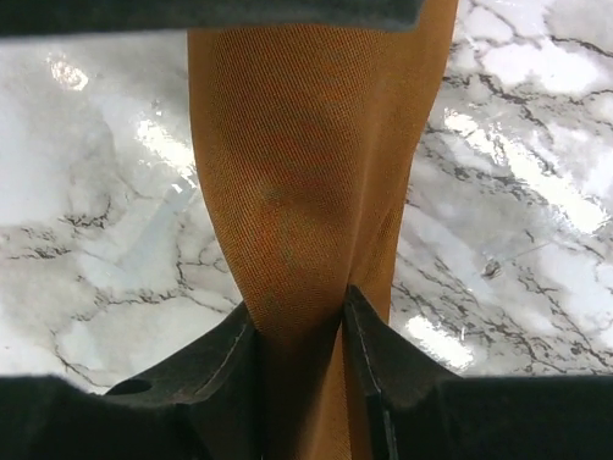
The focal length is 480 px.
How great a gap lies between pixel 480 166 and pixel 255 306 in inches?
3.23

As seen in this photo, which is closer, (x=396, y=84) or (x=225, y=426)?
(x=225, y=426)

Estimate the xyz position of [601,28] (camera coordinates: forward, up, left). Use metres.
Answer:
(0.131, 0.057, -0.084)

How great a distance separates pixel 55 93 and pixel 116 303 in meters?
0.075

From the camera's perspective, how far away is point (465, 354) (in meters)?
0.164

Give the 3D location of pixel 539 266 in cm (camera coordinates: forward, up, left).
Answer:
(15.2, -1.2, -7.5)

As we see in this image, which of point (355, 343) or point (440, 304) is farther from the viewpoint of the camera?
point (440, 304)

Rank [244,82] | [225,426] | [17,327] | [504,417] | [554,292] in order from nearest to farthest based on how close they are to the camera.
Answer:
1. [504,417]
2. [225,426]
3. [244,82]
4. [554,292]
5. [17,327]

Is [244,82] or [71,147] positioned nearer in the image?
[244,82]

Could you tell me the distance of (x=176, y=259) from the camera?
0.169 m

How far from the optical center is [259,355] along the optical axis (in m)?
0.115

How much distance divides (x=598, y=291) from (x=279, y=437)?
4.40 inches

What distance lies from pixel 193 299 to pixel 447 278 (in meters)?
0.089

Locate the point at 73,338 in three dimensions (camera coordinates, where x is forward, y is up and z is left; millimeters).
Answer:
(184, -41, 88)

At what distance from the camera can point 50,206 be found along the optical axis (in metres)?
0.170

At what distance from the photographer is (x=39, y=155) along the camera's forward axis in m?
0.165

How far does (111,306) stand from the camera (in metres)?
0.178

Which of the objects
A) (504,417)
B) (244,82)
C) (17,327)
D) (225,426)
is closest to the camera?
(504,417)

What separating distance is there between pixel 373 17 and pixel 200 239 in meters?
0.121

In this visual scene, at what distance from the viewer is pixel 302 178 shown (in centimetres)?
10.4

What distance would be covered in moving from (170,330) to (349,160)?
0.348 ft

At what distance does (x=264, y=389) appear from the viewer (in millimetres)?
115

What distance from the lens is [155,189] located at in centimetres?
16.3
